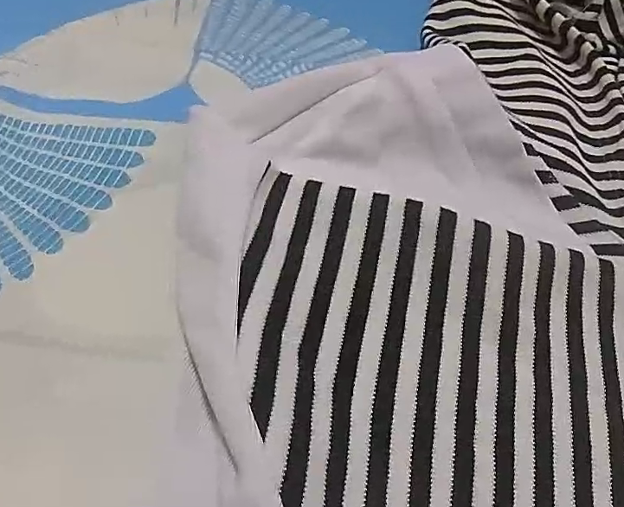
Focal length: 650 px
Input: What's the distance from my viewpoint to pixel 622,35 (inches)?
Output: roughly 17.0 inches
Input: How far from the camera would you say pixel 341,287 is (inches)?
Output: roughly 10.1 inches
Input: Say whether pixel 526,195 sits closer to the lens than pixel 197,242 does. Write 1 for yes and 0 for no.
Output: 0
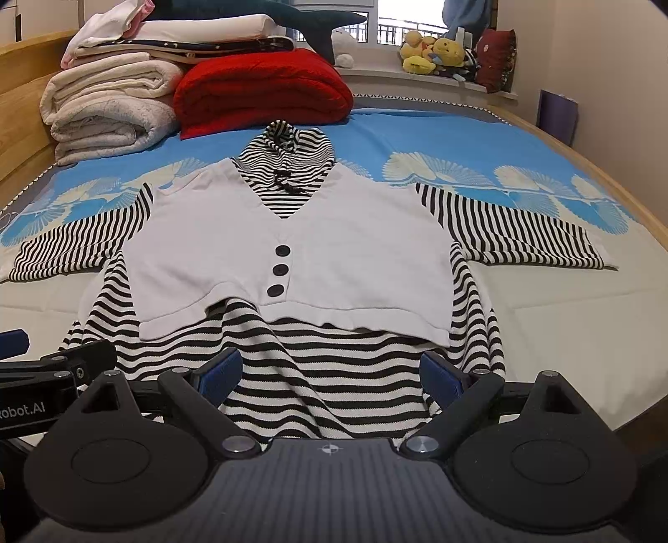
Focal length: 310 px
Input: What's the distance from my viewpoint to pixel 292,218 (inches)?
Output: roughly 19.3 inches
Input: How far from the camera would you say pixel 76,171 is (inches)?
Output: roughly 29.7 inches
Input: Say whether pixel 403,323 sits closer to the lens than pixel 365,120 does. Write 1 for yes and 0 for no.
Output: 1
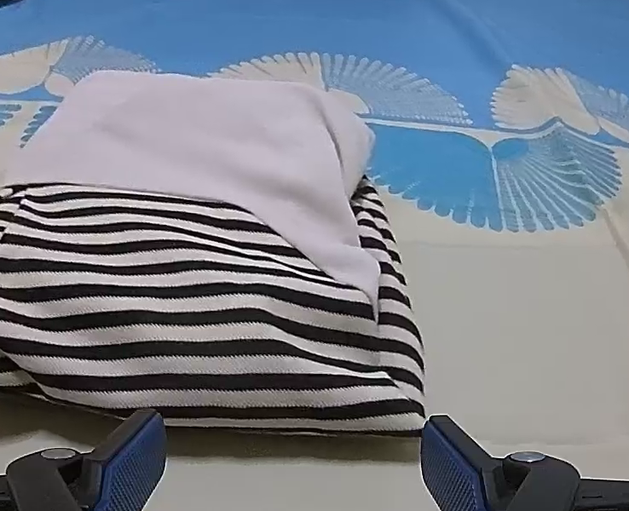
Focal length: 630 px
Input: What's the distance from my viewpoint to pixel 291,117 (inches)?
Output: roughly 16.5 inches
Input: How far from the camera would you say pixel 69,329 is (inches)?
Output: roughly 11.2 inches
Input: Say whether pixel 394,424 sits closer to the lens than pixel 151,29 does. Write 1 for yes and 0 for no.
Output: 1
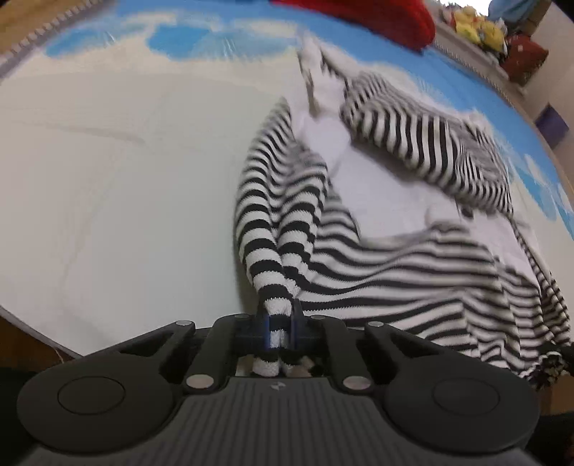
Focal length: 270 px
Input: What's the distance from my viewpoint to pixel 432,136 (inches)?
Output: roughly 10.9 inches
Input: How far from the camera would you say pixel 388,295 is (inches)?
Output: roughly 7.4 inches
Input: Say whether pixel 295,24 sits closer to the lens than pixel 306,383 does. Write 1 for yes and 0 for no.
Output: 0
